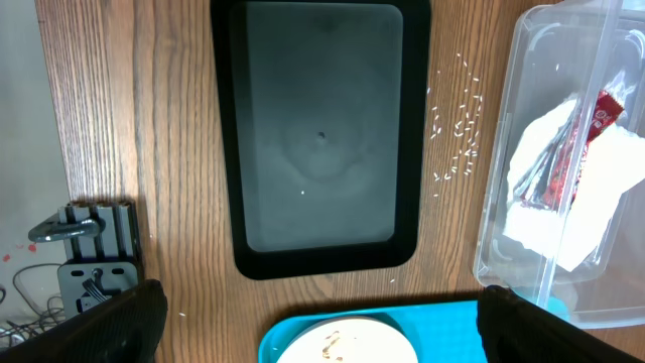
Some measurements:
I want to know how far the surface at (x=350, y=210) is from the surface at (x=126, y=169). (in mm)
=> 228 millimeters.
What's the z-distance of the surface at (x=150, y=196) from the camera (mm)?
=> 323 millimeters.
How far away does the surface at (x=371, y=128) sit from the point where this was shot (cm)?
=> 34.2 centimeters.
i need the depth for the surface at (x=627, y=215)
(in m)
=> 0.410 meters.
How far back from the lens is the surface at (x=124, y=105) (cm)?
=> 29.8 centimeters.
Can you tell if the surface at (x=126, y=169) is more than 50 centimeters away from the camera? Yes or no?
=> No.
